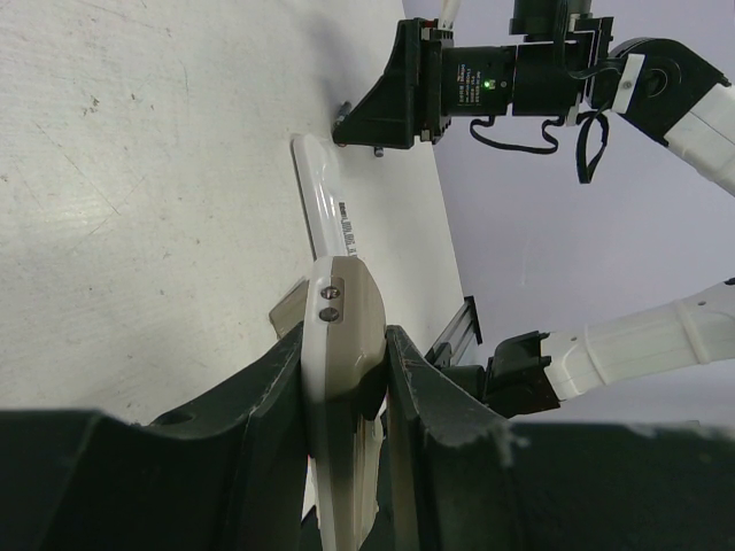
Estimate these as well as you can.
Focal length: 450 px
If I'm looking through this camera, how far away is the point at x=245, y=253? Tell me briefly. I'd estimate 29cm.
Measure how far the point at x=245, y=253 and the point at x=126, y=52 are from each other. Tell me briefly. That's roughly 12cm.
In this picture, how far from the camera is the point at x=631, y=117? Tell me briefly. 35cm from the camera.
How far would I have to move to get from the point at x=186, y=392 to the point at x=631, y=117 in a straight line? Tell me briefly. About 37cm apart.
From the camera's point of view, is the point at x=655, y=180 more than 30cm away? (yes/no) Yes
